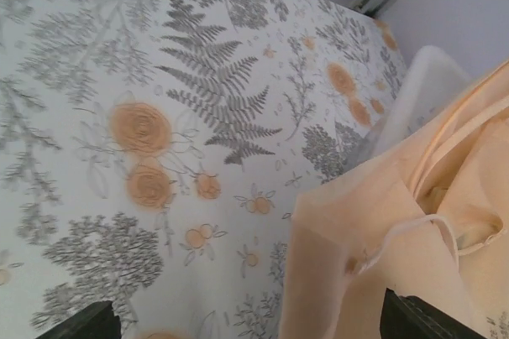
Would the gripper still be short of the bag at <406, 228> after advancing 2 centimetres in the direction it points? yes
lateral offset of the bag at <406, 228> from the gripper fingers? right 0.061 metres
